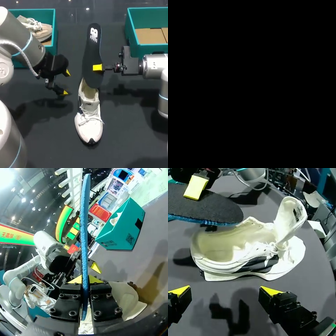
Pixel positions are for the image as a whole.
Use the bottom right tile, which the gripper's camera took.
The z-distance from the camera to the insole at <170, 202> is six centimetres.
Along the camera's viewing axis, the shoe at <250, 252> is fifteen centimetres out.
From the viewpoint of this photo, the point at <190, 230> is twenty-seven centimetres away.
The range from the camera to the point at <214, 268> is sixteen centimetres.
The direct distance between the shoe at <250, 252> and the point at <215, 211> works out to eight centimetres.
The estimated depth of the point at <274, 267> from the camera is twenty centimetres.
